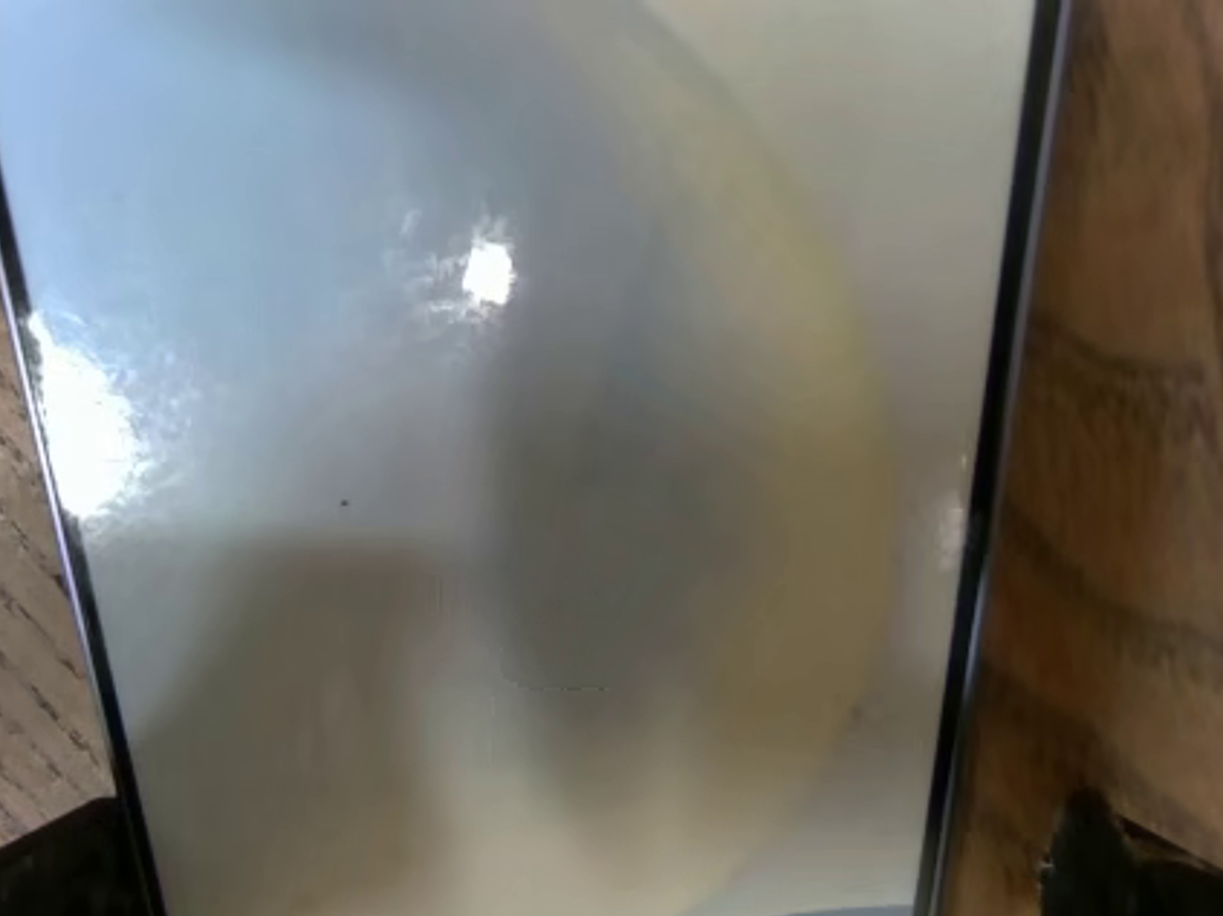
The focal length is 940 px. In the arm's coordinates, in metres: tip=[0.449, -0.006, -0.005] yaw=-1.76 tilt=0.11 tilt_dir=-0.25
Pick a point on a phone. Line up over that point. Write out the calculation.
Phone: at (516, 287)
Spot straight below the gripper: (603, 853)
Offset right in the picture ≈ -0.007 m
Offset up in the picture ≈ 0.057 m
Picture right, in the arm's axes = (cos(yaw), sin(yaw)) = (cos(-1.76), sin(-1.76)) = (-0.188, -0.982)
Picture up, in the arm's axes = (-sin(yaw), cos(yaw)) = (0.982, -0.188)
Move = offset right × picture right + offset up × picture up = -0.007 × (-0.188, -0.982) + 0.057 × (0.982, -0.188) = (0.057, -0.004) m
Target = tip + move = (0.449, -0.006) + (0.057, -0.004) = (0.506, -0.010) m
Length of the move = √(0.057² + (-0.004)²) = 0.057 m
Lined up before the move (within 0.02 m)? 0.057 ≥ 0.02, so no
